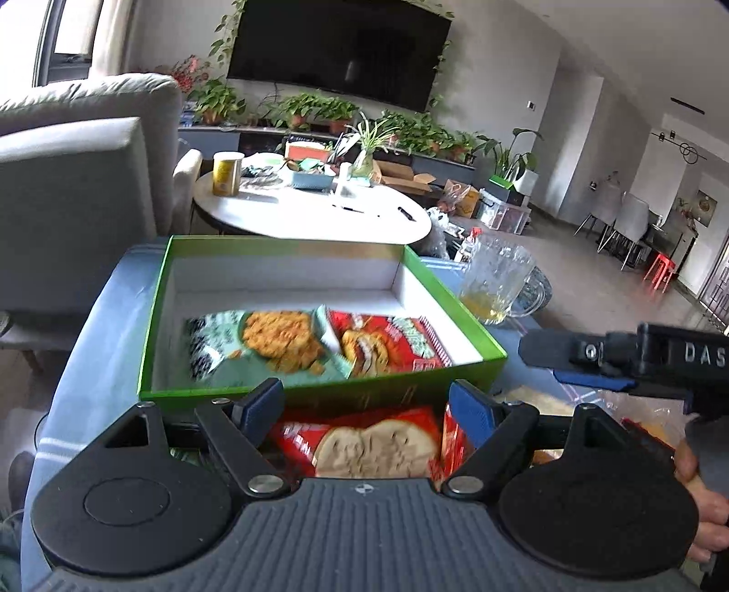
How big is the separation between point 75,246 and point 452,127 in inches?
116.77

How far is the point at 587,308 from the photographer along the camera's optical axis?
80.27 inches

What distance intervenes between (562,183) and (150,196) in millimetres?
4417

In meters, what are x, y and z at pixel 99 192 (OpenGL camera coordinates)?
(-0.379, 0.162, -0.361)

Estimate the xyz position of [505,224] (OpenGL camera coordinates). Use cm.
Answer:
(119.9, 68.8, -267.8)

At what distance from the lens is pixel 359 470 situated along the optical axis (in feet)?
0.565

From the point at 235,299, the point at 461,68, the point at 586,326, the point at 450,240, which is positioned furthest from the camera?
the point at 461,68

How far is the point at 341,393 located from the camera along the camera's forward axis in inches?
8.31

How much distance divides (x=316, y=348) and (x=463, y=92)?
10.021ft

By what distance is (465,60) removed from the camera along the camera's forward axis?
228.3cm

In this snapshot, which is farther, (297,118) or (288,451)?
(297,118)

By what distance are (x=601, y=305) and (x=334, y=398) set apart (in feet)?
8.846

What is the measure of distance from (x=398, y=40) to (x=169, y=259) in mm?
2657

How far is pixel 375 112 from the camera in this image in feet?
7.750

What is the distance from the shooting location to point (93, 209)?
0.381 metres

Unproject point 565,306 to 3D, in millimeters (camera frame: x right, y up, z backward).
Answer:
(1315, -3, -1960)

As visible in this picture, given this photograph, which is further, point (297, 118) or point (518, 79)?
point (518, 79)

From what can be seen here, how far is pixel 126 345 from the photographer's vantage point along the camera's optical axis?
0.256 meters

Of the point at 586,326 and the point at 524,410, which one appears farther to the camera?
the point at 586,326

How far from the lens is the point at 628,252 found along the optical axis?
3.322m

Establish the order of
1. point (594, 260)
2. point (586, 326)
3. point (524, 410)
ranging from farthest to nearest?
point (594, 260) → point (586, 326) → point (524, 410)

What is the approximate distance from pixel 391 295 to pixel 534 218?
13.046 ft

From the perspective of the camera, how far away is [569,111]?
311.5 centimetres
